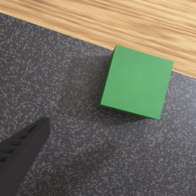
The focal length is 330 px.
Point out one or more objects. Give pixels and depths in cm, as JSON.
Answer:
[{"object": "cube", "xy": [136, 83], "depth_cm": 21.9}]

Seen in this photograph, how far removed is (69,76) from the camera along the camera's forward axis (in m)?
0.259

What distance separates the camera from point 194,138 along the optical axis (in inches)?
10.29

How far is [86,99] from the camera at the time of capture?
0.259 meters

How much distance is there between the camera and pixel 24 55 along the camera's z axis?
10.16 inches

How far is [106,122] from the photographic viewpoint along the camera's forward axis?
10.18 inches

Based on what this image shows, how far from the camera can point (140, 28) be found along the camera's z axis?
264 mm

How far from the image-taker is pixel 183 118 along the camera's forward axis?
262mm
